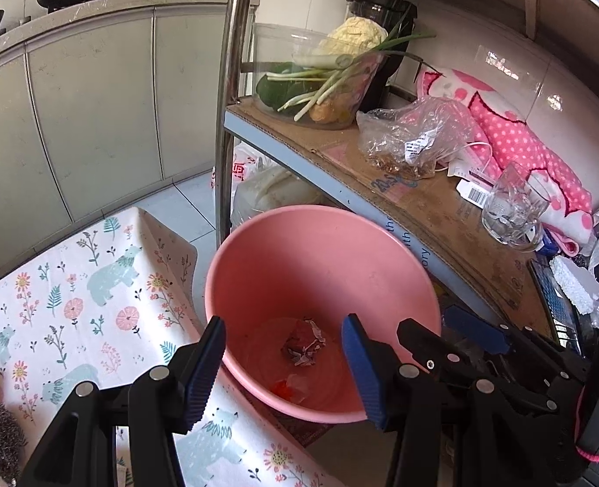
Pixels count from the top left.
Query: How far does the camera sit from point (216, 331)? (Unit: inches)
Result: around 4.1 inches
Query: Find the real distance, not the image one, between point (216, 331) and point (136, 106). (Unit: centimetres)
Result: around 86.6 centimetres
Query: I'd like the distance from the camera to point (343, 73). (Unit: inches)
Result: around 12.8 inches
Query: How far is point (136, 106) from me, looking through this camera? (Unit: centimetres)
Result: around 65.2 centimetres
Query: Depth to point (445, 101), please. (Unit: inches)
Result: around 9.8 inches
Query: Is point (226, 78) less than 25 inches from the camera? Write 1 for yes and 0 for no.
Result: 1
